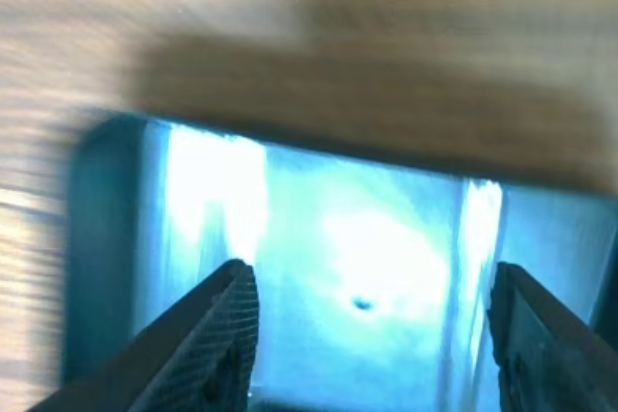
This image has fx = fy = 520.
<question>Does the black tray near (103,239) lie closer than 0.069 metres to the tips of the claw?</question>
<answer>no</answer>
